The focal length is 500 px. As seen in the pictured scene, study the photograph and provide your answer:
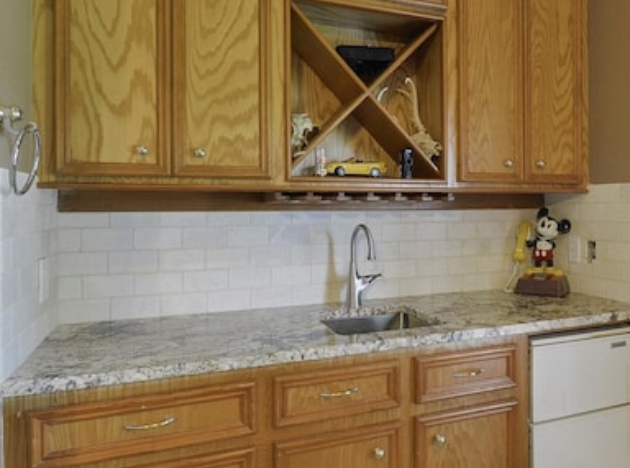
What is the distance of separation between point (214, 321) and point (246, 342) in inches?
13.7

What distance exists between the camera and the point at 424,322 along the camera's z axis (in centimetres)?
190

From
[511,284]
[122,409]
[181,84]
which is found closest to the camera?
[122,409]

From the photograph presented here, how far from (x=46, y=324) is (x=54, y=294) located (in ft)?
0.46

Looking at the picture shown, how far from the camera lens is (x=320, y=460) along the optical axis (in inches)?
60.9

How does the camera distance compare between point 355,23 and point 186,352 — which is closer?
point 186,352

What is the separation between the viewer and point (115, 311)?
6.43 feet

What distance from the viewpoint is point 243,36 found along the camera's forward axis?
1.70m

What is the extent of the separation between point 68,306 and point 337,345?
101 centimetres

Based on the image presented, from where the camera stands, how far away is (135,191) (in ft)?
6.16

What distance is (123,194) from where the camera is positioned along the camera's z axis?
1962 millimetres

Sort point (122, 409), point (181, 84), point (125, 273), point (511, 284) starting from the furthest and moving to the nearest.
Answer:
point (511, 284)
point (125, 273)
point (181, 84)
point (122, 409)

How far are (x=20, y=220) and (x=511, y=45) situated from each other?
183 centimetres

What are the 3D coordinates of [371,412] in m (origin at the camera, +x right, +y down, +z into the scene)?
(0.19, 0.56, 1.58)

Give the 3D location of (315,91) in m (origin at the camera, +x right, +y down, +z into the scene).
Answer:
(0.01, -0.60, 2.09)

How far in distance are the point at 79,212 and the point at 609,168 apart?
2130mm

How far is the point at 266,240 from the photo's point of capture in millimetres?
2101

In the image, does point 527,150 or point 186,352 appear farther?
point 527,150

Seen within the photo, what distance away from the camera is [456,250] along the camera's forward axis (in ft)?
7.62

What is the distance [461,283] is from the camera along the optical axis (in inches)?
91.8

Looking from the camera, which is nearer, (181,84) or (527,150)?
(181,84)

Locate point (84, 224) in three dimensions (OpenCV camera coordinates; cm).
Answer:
(-81, -4, 193)

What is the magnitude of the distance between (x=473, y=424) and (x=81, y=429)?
3.84ft
